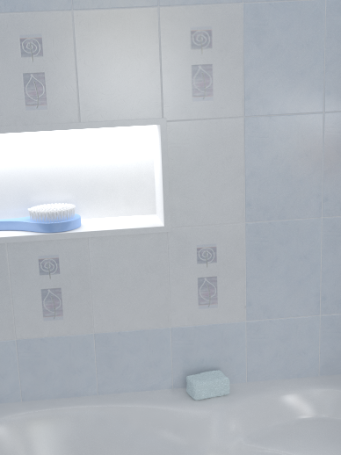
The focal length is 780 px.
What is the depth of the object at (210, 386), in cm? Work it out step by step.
Endpoints: (186, 388), (229, 380)
Physical size ~ 14.5 cm
Size in pixels = sqrt((229 - 186)**2 + (388 - 380)**2) = 44 px
Depth = focal length * physical size / size in pixels = 780 * 14.5 / 44 = 257.0 cm
